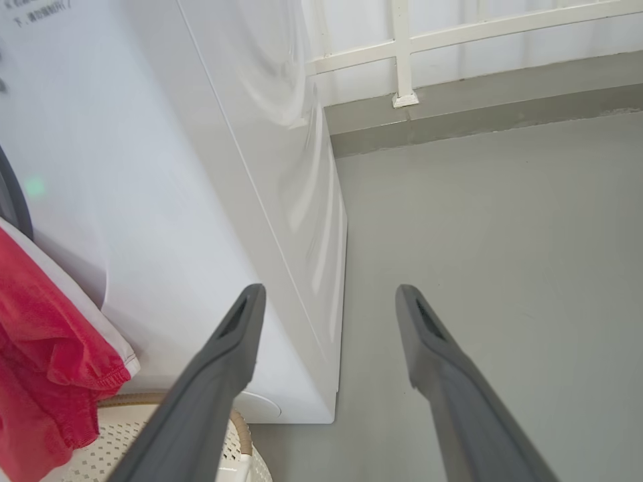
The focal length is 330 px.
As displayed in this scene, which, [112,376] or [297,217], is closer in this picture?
[112,376]

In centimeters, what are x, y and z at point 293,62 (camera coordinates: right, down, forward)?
(-3.5, -21.3, 38.8)

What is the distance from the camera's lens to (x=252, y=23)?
0.27 m

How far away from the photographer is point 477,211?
0.65 m

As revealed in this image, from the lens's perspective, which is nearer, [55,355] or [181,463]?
[181,463]

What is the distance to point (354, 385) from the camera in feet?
1.48

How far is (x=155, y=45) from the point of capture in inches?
5.69

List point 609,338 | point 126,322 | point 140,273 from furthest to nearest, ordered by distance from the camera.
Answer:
1. point 609,338
2. point 126,322
3. point 140,273

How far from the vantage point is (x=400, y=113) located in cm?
89.7

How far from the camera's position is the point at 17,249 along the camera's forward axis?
217 mm

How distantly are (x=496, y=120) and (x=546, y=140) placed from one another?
0.13 meters

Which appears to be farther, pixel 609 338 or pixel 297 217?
pixel 609 338

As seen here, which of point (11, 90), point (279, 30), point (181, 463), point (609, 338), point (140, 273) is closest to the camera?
point (181, 463)

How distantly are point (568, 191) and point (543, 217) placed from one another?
10.0cm

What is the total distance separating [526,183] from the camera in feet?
2.23

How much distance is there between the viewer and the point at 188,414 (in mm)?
61

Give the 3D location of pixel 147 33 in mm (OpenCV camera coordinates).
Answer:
(-76, -91, 139)

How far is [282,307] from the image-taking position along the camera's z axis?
0.27 meters

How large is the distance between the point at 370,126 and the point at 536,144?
40.4 centimetres

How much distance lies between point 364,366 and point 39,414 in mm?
365

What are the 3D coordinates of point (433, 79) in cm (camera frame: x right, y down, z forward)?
(33.7, -48.9, 98.9)

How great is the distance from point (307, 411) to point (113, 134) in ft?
1.16

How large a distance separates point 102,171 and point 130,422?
13.69 inches
